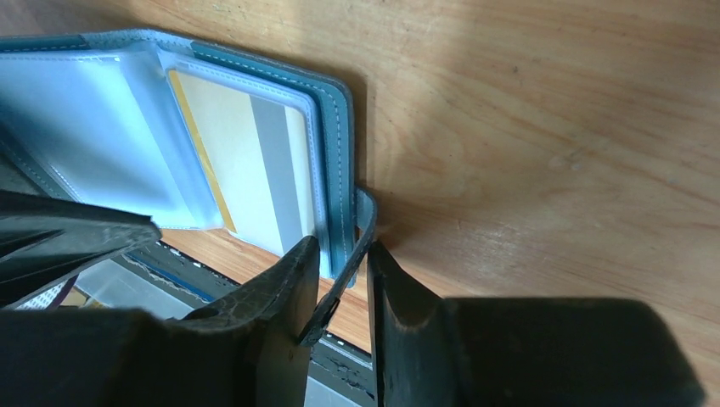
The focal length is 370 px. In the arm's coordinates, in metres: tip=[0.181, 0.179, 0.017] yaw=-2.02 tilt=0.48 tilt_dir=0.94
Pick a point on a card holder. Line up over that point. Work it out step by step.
Card holder: at (165, 126)
Going straight down, the gripper lands at: (341, 245)
Gap right in the picture ≈ -0.069 m
Gap up in the picture ≈ 0.042 m
Picture right, in the arm's axes = (cos(yaw), sin(yaw)) = (cos(-2.02), sin(-2.02)) = (-0.434, -0.901)
Picture up, in the arm's axes = (-sin(yaw), cos(yaw)) = (0.901, -0.434)
Move = gap right * picture right + gap up * picture up = -0.069 * (-0.434, -0.901) + 0.042 * (0.901, -0.434) = (0.068, 0.044) m
Goal = tip + move = (0.181, 0.179) + (0.068, 0.044) = (0.249, 0.223) m
Distance to move = sqrt(0.068^2 + 0.044^2) = 0.081 m
Lined up before the move (within 0.02 m)? 0.081 >= 0.02, so no
